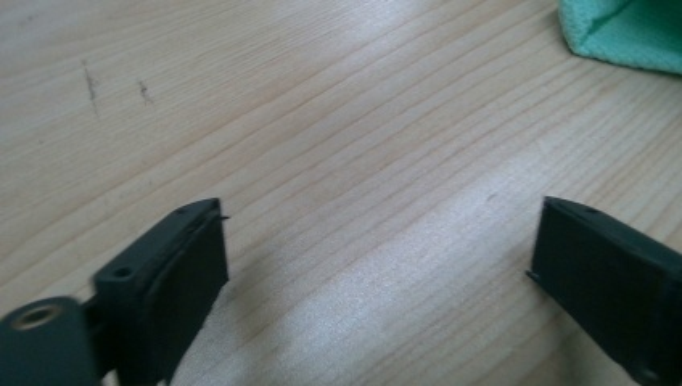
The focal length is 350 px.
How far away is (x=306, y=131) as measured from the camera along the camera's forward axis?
134 mm

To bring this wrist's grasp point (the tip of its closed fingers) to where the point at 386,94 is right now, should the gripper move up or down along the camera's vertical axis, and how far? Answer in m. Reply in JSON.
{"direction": "up", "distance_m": 0.047}

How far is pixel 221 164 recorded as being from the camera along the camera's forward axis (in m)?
0.13

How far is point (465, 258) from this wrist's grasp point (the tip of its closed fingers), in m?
0.03

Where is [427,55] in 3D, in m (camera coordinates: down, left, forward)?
(-0.057, -0.036, 0.144)

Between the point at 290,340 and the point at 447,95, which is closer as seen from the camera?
the point at 290,340

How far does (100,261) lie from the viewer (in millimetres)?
119

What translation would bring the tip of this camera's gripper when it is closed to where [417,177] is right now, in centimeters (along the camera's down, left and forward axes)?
(-1.3, -1.6, 0.6)

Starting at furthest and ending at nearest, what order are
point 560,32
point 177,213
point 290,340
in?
point 560,32, point 290,340, point 177,213

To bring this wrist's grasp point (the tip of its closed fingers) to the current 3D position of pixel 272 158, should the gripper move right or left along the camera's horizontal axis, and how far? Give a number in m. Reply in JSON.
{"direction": "left", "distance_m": 0.035}

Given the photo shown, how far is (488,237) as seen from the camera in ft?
0.35

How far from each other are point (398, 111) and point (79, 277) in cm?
12.6

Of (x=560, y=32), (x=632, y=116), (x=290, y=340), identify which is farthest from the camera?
(x=560, y=32)

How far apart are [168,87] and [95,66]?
45 mm

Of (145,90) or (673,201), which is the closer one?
(673,201)

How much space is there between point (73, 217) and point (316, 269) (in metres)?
0.10

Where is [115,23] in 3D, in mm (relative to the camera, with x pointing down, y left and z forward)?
(-89, 118, 180)

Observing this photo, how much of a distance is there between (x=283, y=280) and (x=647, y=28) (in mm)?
165

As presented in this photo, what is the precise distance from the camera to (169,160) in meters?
0.14

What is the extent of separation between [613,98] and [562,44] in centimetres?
3.1

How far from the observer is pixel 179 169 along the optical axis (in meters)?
0.13

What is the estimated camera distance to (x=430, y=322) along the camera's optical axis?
0.322ft

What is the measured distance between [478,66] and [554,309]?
0.305ft

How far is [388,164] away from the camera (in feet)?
0.40

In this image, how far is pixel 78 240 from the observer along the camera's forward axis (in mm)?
124

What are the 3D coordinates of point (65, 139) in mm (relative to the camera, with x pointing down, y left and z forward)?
(-23, 117, 147)

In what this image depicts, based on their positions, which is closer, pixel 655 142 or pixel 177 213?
pixel 177 213
